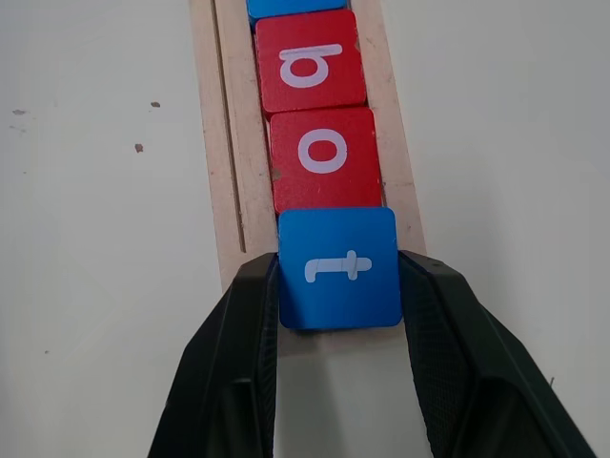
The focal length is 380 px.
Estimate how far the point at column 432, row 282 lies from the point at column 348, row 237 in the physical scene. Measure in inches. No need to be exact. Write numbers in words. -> One inch.
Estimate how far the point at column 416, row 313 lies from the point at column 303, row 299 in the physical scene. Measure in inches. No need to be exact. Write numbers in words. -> One inch.
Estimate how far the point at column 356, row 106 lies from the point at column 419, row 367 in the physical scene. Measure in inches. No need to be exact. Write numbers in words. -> Three inches.
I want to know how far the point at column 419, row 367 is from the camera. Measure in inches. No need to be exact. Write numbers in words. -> Three inches.
